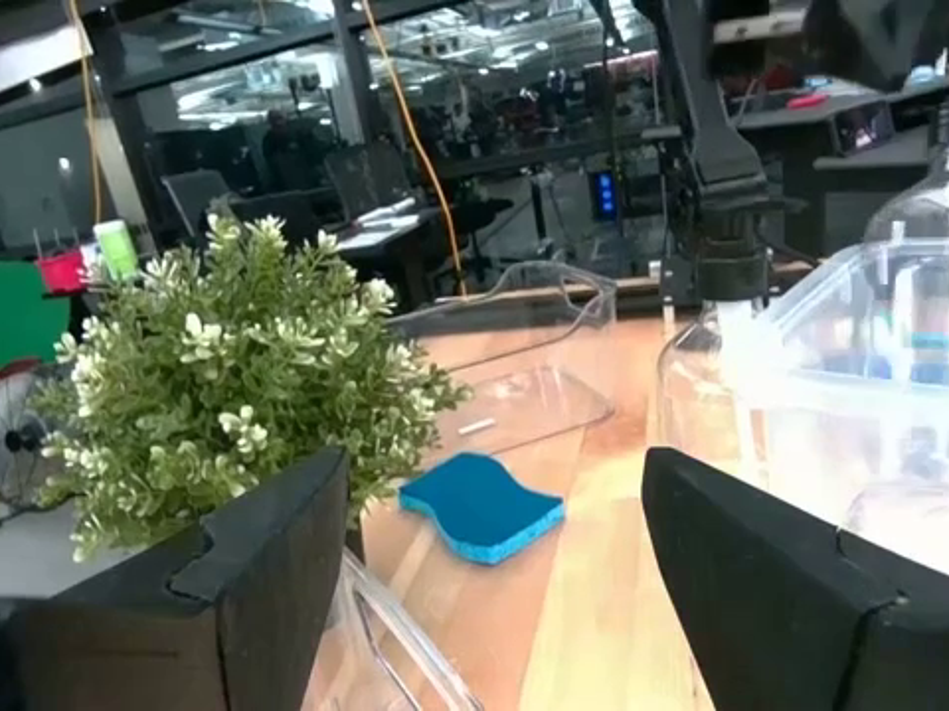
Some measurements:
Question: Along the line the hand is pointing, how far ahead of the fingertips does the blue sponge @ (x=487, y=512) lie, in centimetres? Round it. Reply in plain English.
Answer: 26 centimetres ahead.

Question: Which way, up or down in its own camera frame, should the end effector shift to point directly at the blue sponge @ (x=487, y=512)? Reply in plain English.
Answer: Needs to go down.

